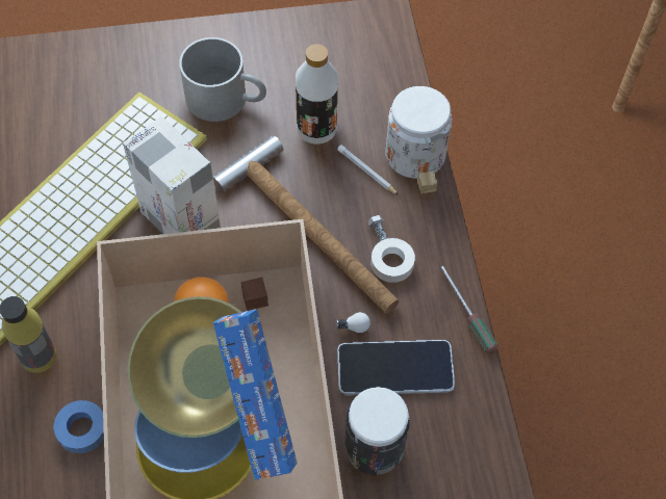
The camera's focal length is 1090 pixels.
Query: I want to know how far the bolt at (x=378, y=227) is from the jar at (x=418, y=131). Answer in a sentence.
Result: From the bolt at (x=378, y=227) to the jar at (x=418, y=131) it is 14 cm.
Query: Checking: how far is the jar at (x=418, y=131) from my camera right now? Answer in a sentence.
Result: The depth of the jar at (x=418, y=131) is 148 cm.
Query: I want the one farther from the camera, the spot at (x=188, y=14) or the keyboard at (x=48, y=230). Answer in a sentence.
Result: Checking the spot at (x=188, y=14) against the keyboard at (x=48, y=230), the farther from the camera turns out to be the spot at (x=188, y=14).
